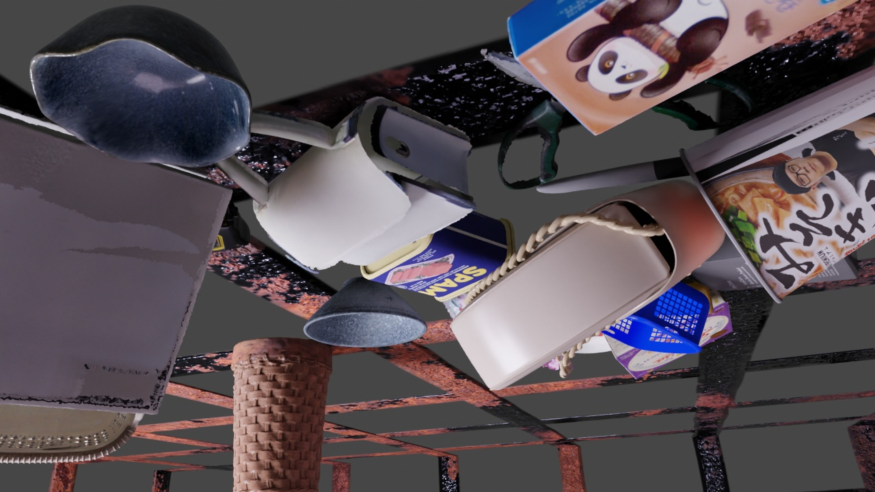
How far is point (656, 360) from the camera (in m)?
0.778
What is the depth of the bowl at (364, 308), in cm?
71.1
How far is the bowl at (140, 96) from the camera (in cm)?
34.2
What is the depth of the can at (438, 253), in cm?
57.0
